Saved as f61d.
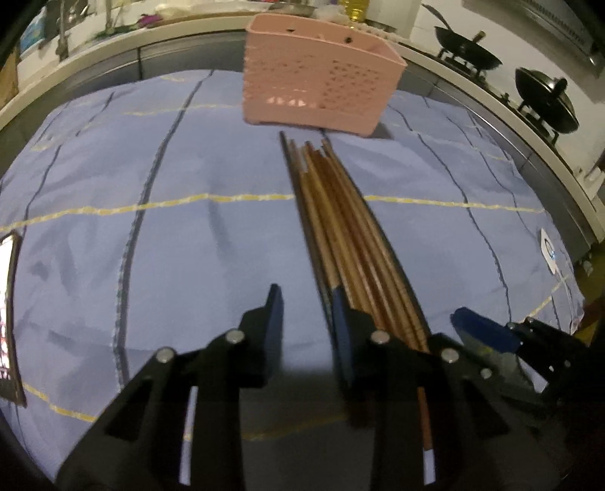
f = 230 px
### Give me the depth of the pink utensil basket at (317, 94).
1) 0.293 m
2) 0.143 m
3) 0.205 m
3)

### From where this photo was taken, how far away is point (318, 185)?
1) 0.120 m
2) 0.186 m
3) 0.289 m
2)

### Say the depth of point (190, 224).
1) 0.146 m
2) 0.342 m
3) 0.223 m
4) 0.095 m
1)

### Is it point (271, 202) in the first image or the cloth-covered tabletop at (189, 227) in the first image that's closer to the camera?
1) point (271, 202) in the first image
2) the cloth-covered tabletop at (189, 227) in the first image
2)

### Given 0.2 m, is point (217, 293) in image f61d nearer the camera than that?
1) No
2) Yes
2)

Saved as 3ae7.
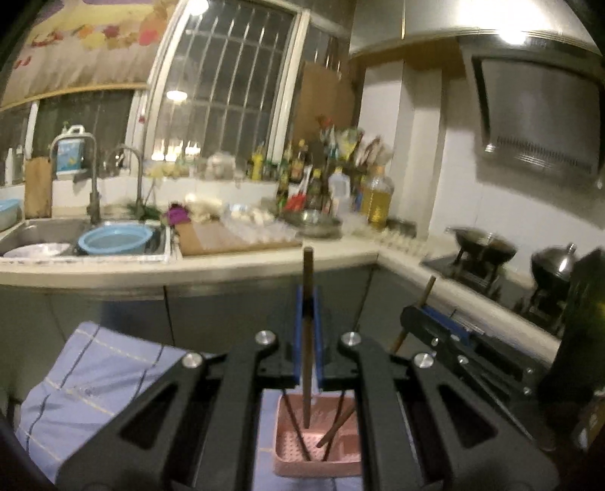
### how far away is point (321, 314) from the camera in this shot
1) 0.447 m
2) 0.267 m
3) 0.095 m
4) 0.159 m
3)

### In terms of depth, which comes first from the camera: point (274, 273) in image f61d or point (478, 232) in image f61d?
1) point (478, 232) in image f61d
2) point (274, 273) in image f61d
2)

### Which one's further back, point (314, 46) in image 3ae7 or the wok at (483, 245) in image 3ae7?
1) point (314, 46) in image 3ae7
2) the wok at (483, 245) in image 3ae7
1)

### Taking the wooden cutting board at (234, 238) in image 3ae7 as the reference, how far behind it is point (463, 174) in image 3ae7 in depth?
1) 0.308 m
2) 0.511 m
1)

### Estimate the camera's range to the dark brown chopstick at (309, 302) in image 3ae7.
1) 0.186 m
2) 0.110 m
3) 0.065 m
2)

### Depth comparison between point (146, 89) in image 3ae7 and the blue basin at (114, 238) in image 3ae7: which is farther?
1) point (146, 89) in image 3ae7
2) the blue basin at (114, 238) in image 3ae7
1)

